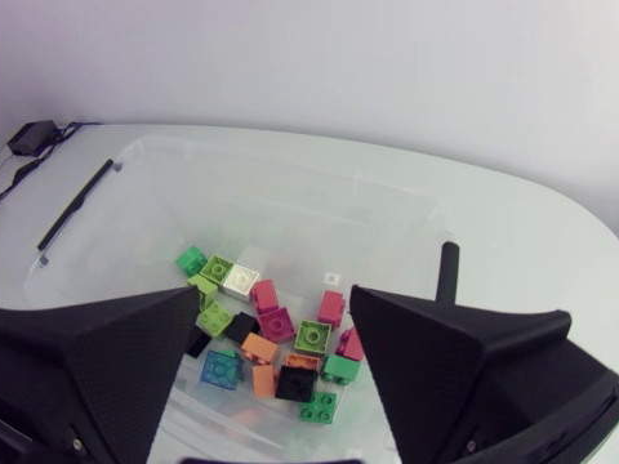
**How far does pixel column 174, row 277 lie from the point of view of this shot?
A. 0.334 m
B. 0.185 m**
A

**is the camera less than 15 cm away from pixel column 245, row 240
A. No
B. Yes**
A

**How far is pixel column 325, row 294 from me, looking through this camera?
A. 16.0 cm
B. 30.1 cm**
B

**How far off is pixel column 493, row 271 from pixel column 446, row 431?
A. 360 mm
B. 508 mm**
A

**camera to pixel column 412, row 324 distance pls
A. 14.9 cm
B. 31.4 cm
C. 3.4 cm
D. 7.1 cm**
D

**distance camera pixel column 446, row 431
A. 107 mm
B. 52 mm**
B

